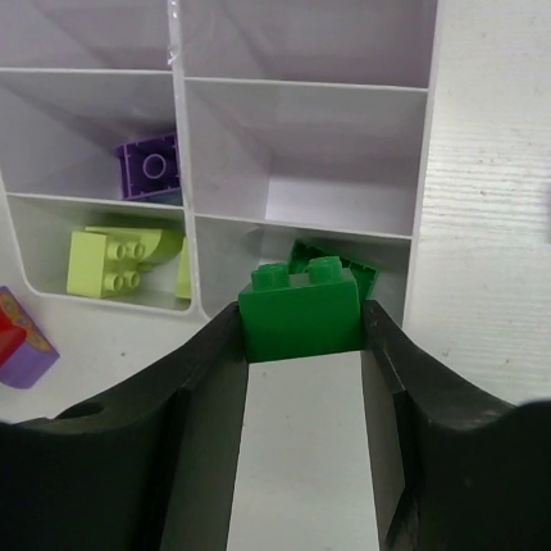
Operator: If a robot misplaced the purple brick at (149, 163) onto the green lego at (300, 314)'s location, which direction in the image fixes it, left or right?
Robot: left
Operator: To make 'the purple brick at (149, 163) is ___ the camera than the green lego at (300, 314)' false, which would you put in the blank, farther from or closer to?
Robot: closer to
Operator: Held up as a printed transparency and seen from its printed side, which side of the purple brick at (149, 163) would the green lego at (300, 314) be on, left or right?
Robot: right
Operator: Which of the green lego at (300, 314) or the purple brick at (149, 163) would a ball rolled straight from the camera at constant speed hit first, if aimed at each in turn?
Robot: the green lego
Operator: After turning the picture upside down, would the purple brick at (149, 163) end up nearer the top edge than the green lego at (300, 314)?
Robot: no
